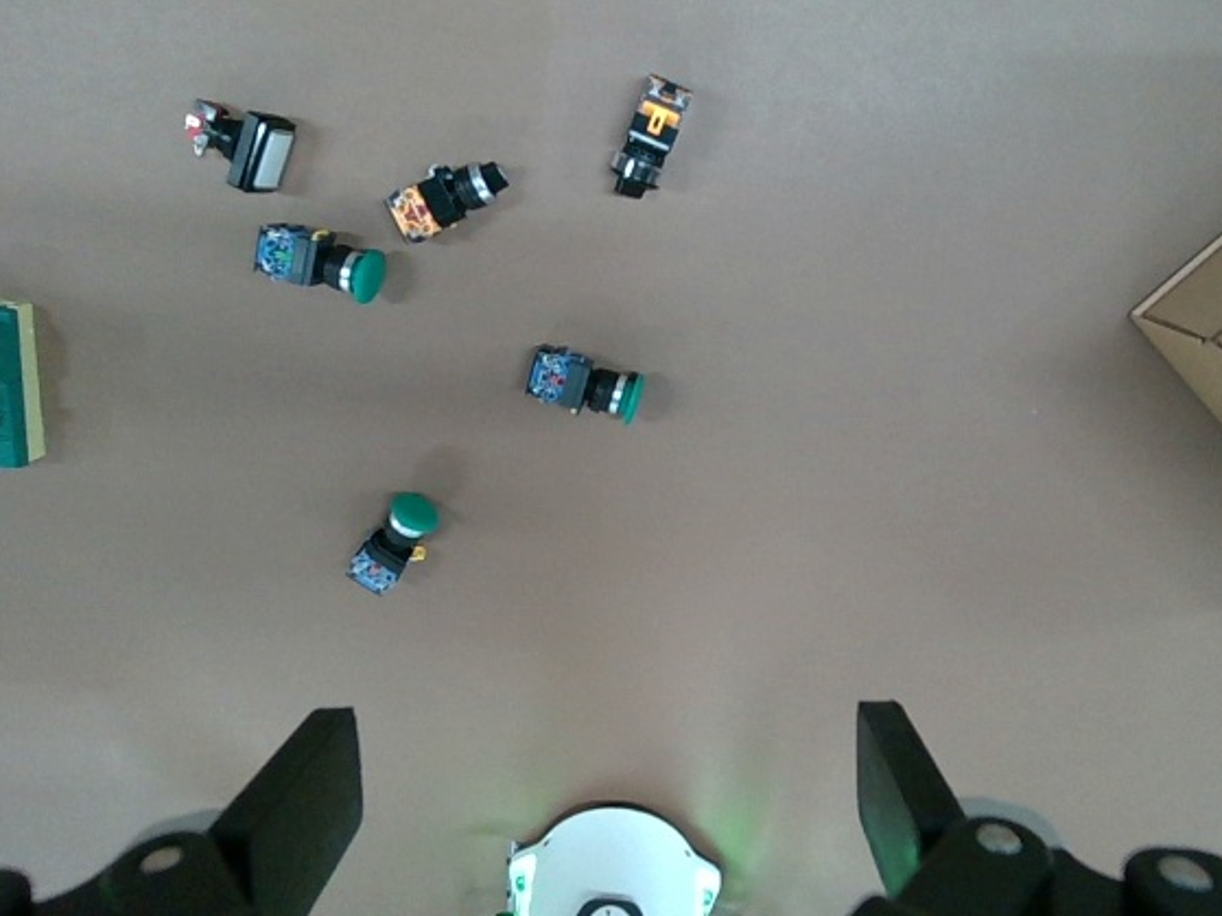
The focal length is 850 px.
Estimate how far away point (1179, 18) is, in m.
0.536
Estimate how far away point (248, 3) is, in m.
0.542
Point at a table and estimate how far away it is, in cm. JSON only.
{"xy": [604, 757], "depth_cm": 72.7}
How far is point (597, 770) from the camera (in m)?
0.731
